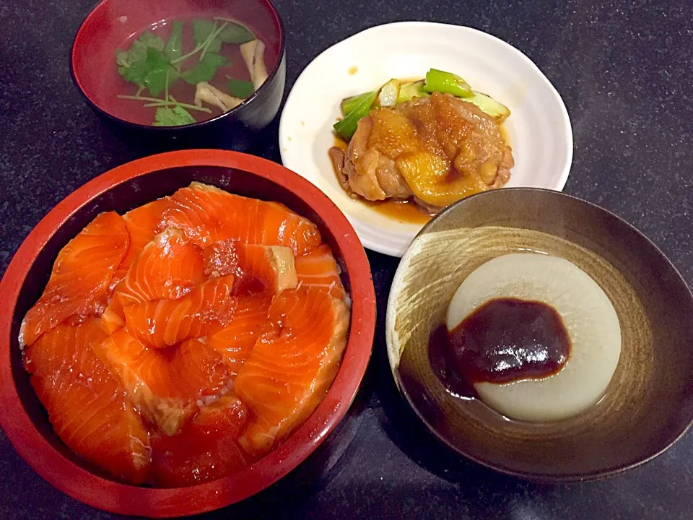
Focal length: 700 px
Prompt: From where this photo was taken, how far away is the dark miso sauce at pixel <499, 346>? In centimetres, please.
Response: 31.7 centimetres

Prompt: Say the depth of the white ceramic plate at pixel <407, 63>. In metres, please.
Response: 0.451 metres

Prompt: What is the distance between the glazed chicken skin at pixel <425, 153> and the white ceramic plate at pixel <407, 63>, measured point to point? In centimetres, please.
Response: 8.9 centimetres

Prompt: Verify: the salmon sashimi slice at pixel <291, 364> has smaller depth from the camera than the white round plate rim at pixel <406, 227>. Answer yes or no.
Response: yes

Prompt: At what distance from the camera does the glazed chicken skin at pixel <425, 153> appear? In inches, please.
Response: 15.5 inches

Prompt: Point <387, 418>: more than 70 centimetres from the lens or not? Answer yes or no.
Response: no

